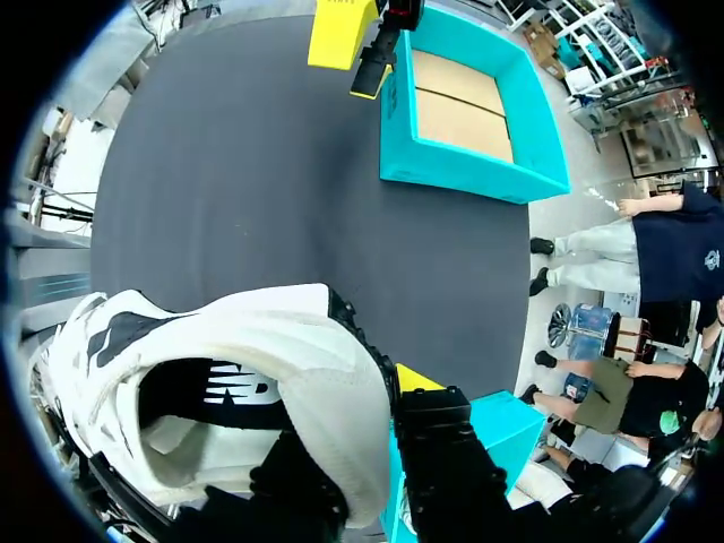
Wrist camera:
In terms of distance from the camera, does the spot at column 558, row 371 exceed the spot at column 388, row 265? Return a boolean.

true

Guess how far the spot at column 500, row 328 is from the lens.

42.2 cm

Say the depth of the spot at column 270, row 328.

8.2 cm

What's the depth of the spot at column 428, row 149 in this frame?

23.3 cm

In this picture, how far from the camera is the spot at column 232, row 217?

30.1 cm

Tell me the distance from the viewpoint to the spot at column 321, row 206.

33.2 cm

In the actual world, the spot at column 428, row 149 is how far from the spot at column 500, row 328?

35.9 cm

